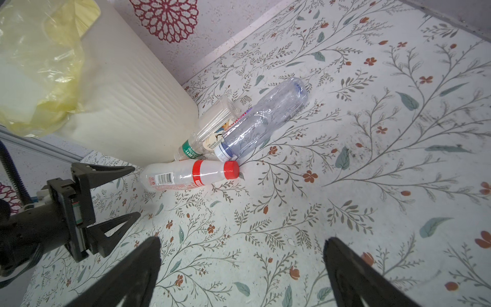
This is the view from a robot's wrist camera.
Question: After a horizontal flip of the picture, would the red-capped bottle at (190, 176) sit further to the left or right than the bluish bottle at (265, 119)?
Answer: right

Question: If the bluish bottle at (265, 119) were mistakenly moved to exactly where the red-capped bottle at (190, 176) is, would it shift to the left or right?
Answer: left

